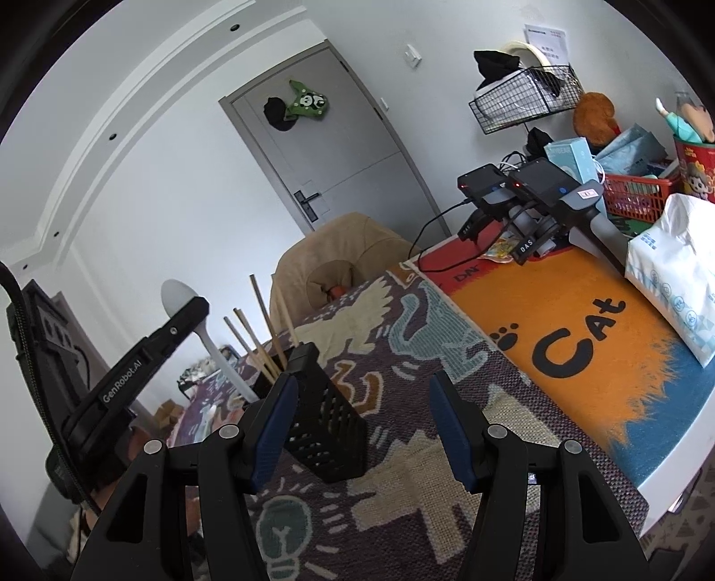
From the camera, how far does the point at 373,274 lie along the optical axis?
29.41 inches

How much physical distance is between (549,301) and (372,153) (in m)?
1.647

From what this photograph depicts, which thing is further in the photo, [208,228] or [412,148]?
[208,228]

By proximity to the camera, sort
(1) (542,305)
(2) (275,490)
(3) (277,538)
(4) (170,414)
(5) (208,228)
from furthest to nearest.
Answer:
(4) (170,414), (5) (208,228), (1) (542,305), (2) (275,490), (3) (277,538)

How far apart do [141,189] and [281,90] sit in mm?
1255

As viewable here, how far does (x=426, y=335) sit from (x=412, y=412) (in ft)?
0.393

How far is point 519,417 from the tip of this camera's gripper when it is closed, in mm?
141

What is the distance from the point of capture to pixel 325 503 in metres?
0.212

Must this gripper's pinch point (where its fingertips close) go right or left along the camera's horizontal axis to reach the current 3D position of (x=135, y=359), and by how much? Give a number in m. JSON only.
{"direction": "left", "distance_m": 0.125}

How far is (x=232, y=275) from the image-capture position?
179.2cm

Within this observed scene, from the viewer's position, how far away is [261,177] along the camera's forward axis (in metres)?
1.567

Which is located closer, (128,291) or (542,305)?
(542,305)

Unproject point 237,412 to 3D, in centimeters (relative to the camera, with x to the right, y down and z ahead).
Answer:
(-23.6, 19.7, 45.6)

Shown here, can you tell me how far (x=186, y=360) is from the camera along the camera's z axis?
6.599 ft

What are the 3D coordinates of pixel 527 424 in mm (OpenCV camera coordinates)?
(126, 89, 168)

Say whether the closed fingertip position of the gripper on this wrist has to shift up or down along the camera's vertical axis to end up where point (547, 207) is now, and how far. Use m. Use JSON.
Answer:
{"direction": "up", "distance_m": 0.155}

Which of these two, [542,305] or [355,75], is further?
[355,75]

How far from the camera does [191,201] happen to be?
5.085ft

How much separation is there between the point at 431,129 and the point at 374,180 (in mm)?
642

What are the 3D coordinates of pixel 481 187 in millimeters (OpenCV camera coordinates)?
(204, -205, 408)

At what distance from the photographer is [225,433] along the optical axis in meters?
0.073

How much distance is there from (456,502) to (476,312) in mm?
249

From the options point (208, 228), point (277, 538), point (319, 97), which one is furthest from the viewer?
point (208, 228)

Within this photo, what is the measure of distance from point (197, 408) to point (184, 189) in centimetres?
164.7

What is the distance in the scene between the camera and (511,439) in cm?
6.9

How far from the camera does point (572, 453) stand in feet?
0.188

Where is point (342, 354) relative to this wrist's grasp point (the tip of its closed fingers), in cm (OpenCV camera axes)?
(-3.3, 3.8, 31.0)
